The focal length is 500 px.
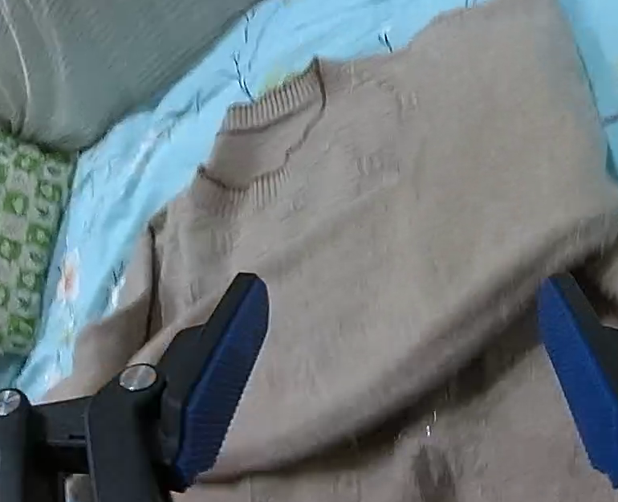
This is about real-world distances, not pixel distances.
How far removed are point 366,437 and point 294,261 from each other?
0.126 meters

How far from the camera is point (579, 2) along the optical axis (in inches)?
8.58

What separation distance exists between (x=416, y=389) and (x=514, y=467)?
0.053 m

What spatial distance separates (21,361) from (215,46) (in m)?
0.597

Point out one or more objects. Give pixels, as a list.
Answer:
- sweater (407, 201)

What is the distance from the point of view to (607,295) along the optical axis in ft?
0.465

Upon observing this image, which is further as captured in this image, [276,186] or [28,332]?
[28,332]

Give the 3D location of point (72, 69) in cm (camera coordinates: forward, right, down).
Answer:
(61.2, -34.7, -23.4)

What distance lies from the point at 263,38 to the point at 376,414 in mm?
380

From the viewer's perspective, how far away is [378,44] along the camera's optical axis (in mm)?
359

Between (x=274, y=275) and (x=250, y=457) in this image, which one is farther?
(x=274, y=275)

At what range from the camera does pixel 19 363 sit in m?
0.714

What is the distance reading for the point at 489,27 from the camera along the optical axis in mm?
243

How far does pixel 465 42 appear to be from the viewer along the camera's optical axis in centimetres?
25.9

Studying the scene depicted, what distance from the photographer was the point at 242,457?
0.858 feet

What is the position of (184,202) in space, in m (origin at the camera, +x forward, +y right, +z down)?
(0.423, -0.110, -0.039)

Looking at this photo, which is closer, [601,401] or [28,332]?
[601,401]

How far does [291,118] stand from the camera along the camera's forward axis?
38.4 centimetres
